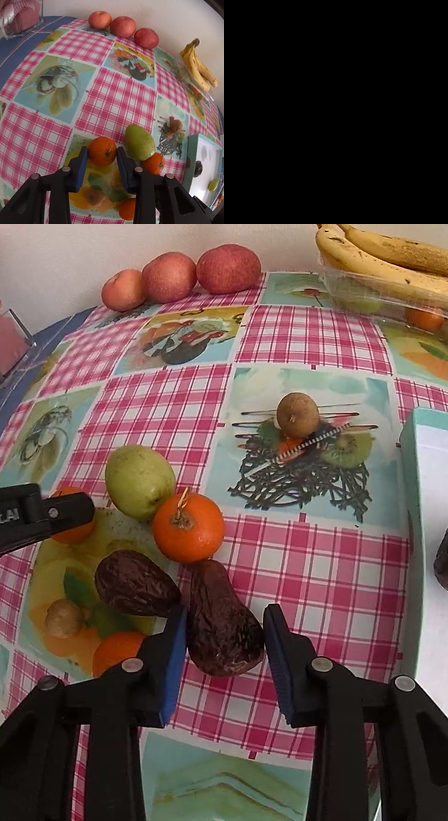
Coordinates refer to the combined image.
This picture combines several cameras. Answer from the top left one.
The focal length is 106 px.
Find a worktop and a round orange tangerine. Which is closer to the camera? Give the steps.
Worktop: at (58, 123), depth ~ 13.7 cm
Round orange tangerine: at (102, 151), depth ~ 10.9 cm
Compare the depths: 10.9 < 13.7
Answer: round orange tangerine
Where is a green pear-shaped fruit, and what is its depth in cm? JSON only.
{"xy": [139, 142], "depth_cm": 12.1}
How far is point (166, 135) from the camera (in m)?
0.170
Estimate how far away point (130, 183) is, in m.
0.064
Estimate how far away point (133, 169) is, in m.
0.077
